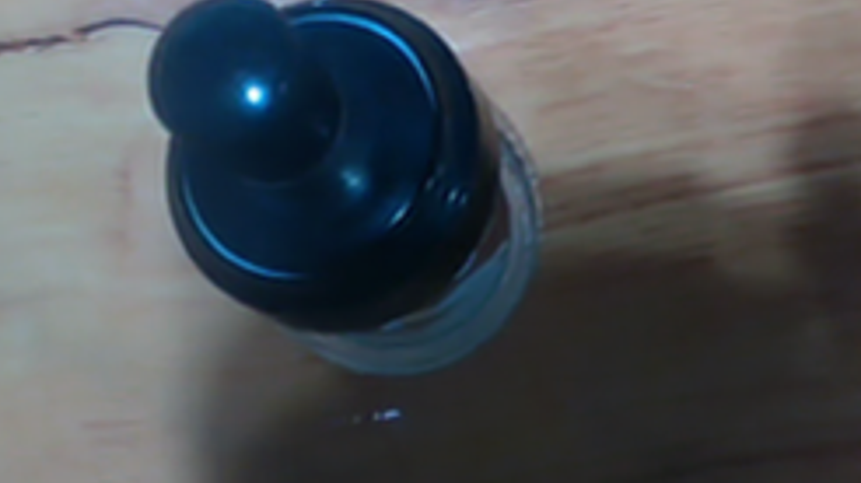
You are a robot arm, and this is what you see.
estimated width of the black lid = 61 mm
